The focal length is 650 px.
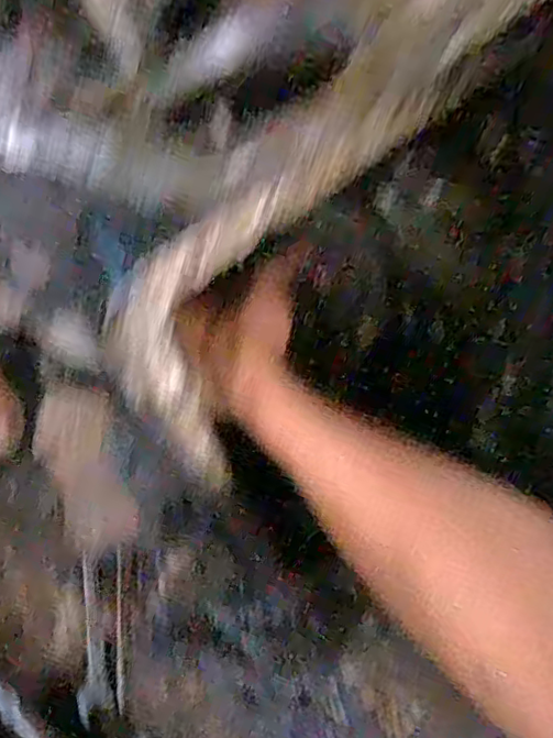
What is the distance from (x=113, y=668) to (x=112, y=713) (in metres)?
0.042

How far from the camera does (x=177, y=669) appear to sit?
554mm

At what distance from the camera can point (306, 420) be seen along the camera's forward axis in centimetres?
35.9

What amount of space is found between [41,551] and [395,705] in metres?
0.362

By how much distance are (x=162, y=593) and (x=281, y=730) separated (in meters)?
0.167

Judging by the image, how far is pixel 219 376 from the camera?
408 millimetres

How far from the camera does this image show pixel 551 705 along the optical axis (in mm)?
257

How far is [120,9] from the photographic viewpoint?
437 millimetres

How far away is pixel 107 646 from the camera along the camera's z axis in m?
0.554

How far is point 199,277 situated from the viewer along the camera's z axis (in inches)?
11.60

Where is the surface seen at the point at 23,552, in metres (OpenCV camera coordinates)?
(-0.253, 0.184, 0.597)

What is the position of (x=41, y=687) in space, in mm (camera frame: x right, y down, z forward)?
(-209, 287, 512)

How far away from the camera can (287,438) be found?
1.184 ft

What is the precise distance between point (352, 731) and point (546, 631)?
33.3cm

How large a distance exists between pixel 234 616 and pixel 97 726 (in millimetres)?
164

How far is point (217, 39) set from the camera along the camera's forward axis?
0.406 metres

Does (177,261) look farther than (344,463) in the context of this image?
No

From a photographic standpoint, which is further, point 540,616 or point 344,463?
point 344,463

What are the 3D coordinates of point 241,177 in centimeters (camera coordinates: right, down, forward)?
(-1.9, -7.5, 30.2)

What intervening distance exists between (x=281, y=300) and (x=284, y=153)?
4.66 inches
